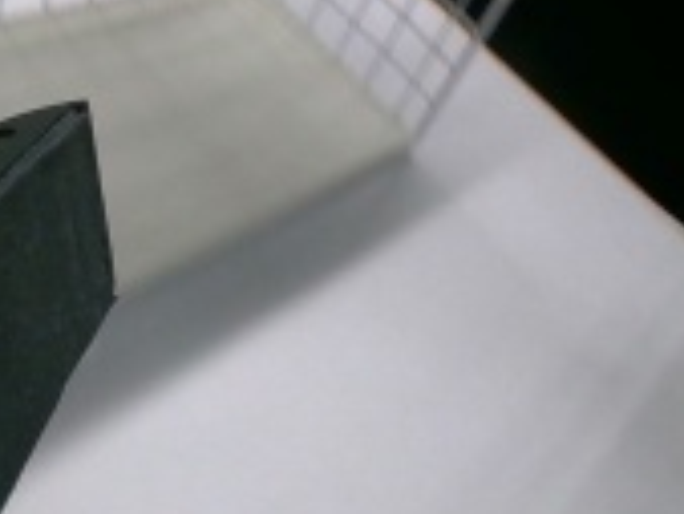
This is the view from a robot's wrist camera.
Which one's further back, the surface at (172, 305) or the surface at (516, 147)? The surface at (516, 147).
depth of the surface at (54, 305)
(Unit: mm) 93 millimeters.
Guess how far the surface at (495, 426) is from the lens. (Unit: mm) 405 millimeters.
